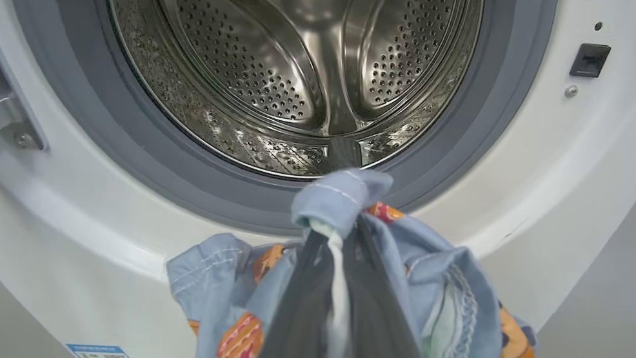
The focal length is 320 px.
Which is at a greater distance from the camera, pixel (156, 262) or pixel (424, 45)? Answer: Pixel (424, 45).
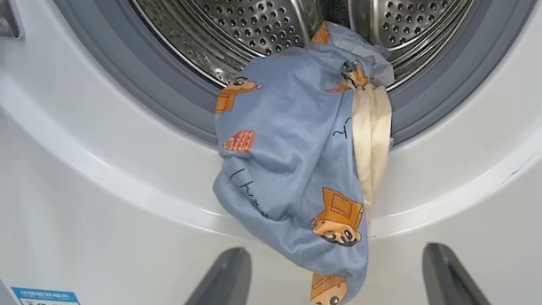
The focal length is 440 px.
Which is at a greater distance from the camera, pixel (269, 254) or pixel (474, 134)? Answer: Pixel (269, 254).
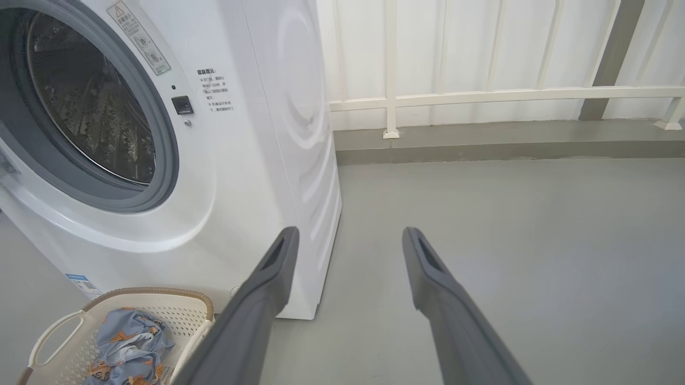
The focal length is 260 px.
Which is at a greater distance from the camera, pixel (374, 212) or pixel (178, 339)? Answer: Pixel (374, 212).
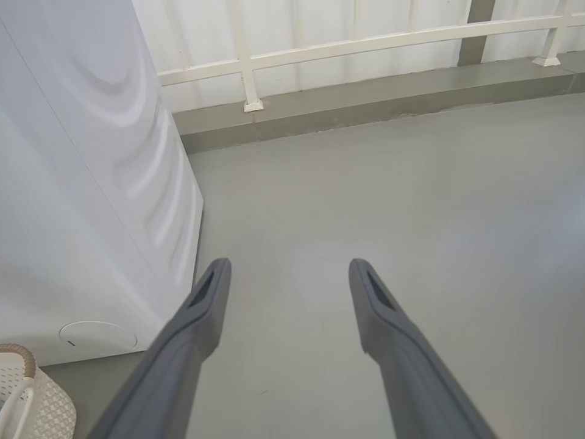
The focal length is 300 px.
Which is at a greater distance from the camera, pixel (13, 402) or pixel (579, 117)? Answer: Pixel (579, 117).
